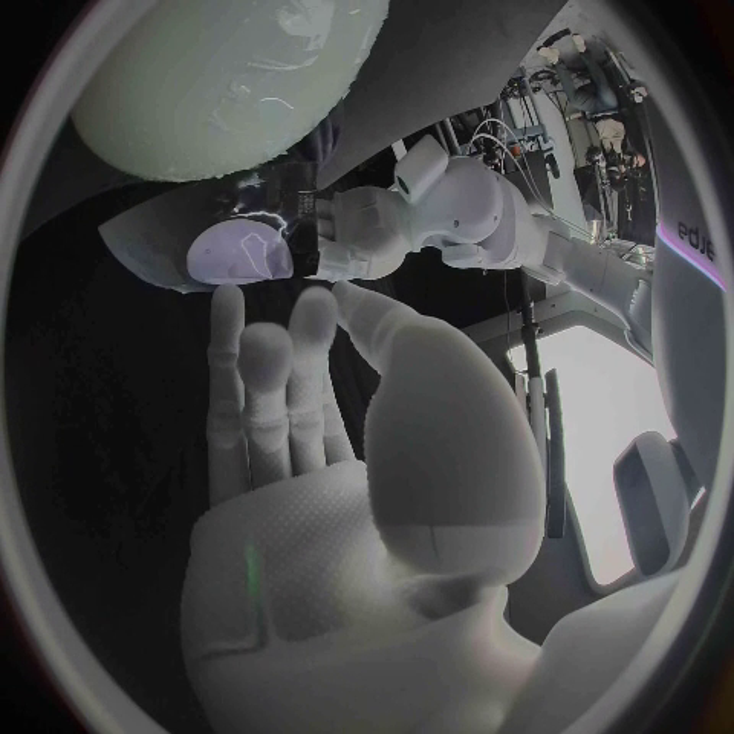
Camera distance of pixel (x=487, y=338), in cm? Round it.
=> About 228 cm
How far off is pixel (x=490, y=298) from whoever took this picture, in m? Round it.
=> About 2.44 m
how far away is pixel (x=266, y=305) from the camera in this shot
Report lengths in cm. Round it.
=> About 73 cm
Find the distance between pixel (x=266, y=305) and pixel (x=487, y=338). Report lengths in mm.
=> About 2469 mm
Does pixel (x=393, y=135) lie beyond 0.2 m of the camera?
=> Yes
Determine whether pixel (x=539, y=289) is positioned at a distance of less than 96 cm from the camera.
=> No
